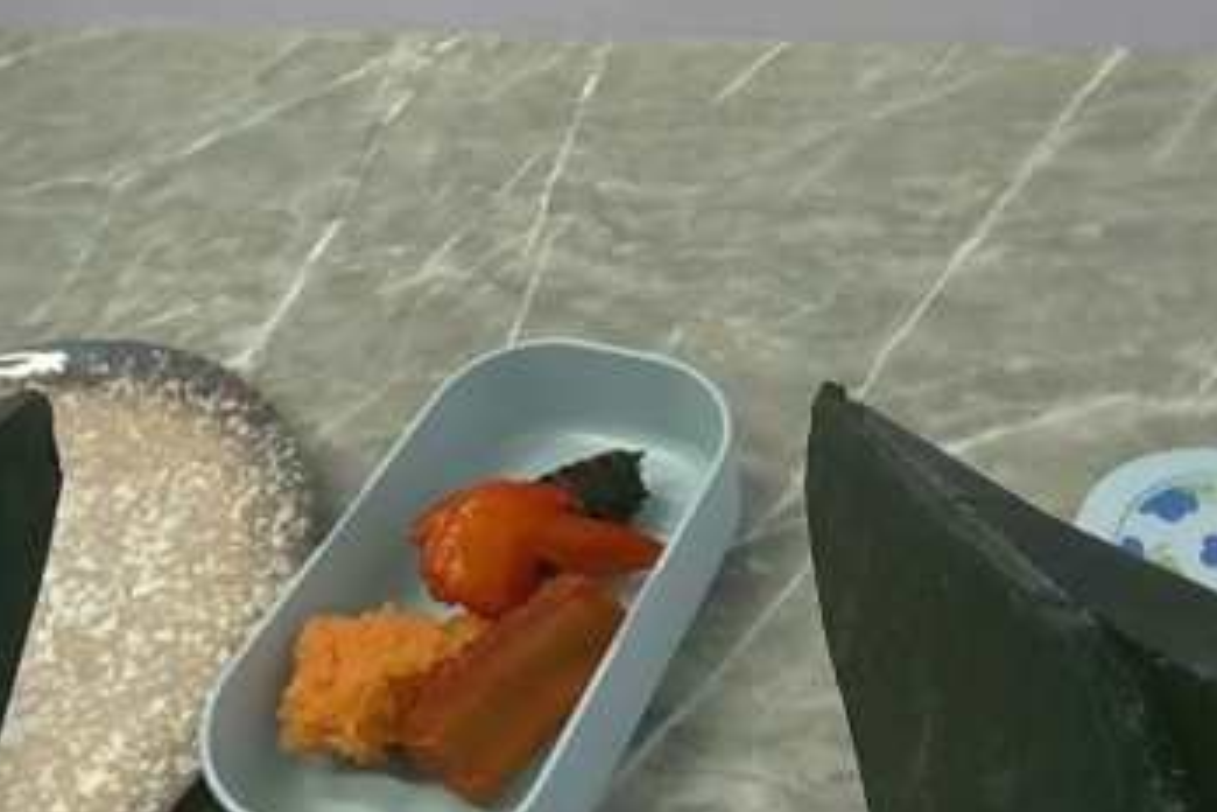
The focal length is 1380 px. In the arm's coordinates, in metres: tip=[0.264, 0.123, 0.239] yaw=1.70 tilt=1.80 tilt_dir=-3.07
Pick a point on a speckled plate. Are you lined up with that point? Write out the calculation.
Speckled plate: pixel (183, 512)
Where the gripper would land, going straight down: below the picture
Error right in the picture ≈ -0.161 m
Error up in the picture ≈ 0.231 m
Picture right, in the arm's axes = (cos(yaw), sin(yaw)) = (cos(1.70), sin(1.70)) = (-0.129, 0.992)
Picture up, in the arm's axes = (-sin(yaw), cos(yaw)) = (-0.992, -0.129)
Move = error right × picture right + error up × picture up = -0.161 × (-0.129, 0.992) + 0.231 × (-0.992, -0.129) = (-0.208, -0.190) m
Goal = tip + move = (0.264, 0.123) + (-0.208, -0.190) = (0.056, -0.067) m
Length of the move = √((-0.208)² + (-0.190)²) = 0.282 m
Lined up (within 0.02 m)? 0.282 ≥ 0.02, so no
